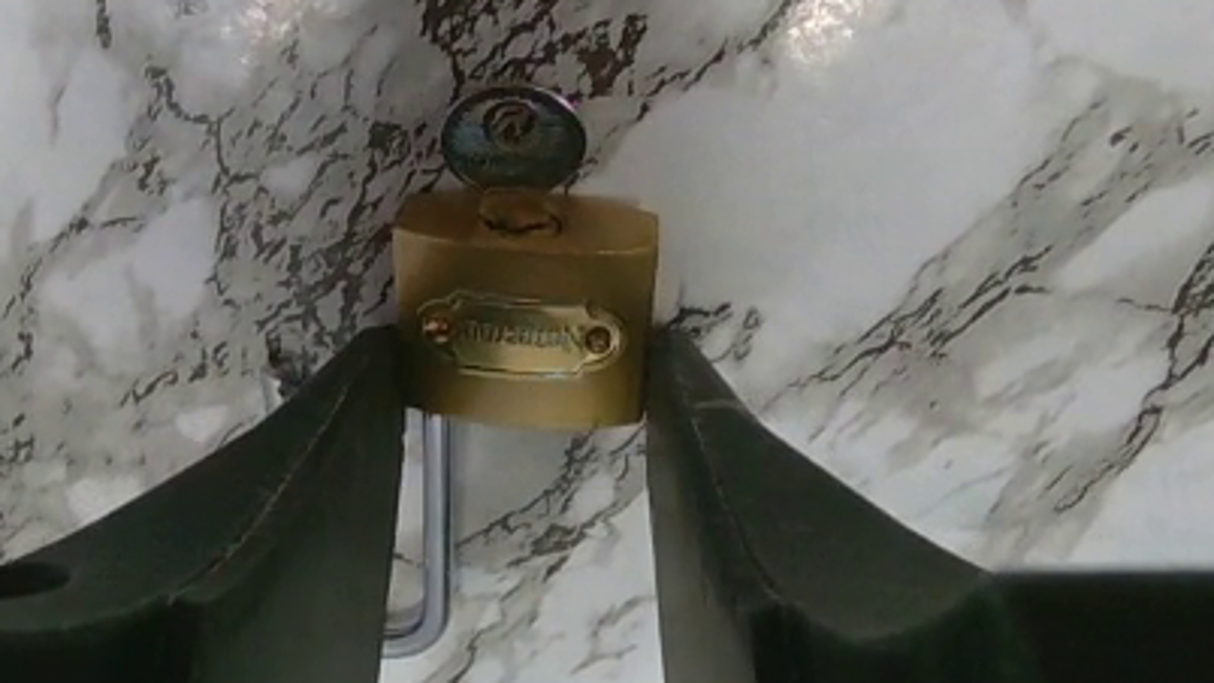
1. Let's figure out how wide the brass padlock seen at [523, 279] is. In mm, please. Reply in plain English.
In reality, the brass padlock seen at [523, 279] is 30 millimetres wide.
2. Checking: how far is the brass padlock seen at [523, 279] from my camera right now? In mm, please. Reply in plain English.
The estimated depth of the brass padlock seen at [523, 279] from the camera is 132 millimetres.
